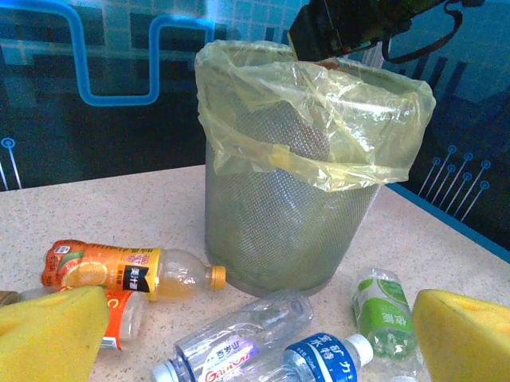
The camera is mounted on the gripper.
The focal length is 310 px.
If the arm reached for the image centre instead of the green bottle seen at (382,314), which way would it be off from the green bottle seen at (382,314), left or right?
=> left
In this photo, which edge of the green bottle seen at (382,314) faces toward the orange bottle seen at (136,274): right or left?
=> left
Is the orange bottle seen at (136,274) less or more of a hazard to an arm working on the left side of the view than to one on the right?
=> more
